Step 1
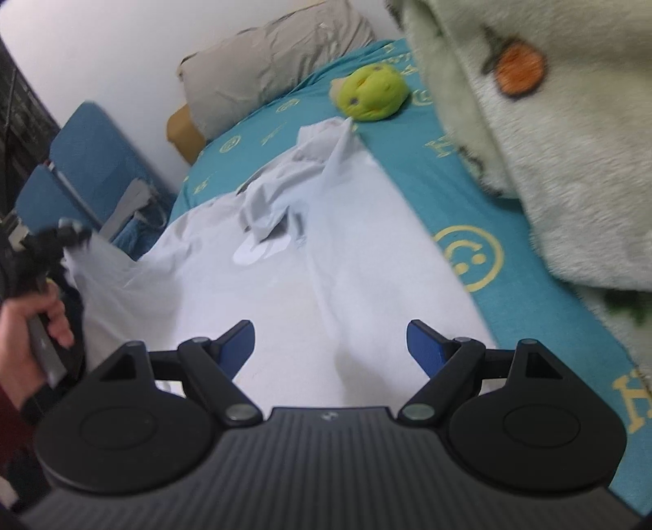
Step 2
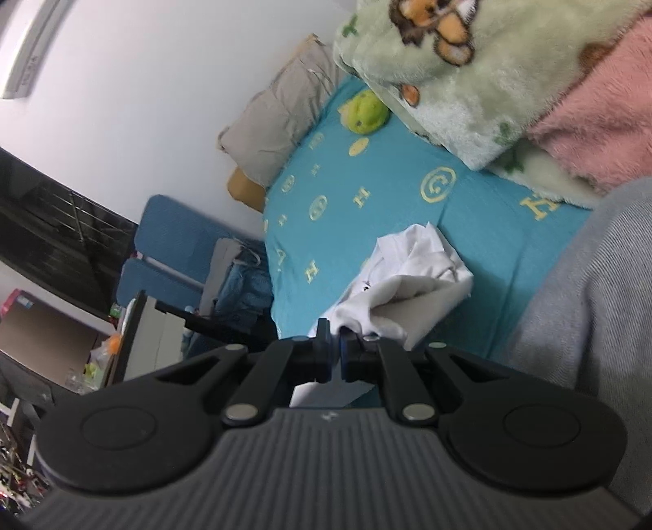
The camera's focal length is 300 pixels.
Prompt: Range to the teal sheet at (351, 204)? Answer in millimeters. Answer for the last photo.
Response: From where the picture was taken, the teal sheet at (351, 204) is about 684 mm away.

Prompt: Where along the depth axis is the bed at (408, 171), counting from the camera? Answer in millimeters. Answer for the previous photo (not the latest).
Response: From the look of it, the bed at (408, 171) is 365 mm from the camera.

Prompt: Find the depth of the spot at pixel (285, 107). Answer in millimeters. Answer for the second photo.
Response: The depth of the spot at pixel (285, 107) is 1143 mm.

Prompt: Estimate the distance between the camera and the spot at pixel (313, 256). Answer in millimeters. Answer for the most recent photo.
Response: The estimated depth of the spot at pixel (313, 256) from the camera is 725 mm.

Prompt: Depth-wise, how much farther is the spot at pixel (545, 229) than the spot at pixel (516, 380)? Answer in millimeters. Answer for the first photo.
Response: The difference in camera distance, the spot at pixel (545, 229) minus the spot at pixel (516, 380), is 112 mm.

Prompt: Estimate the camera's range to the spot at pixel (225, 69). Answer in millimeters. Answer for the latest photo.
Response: From the lens, the spot at pixel (225, 69) is about 1168 mm away.

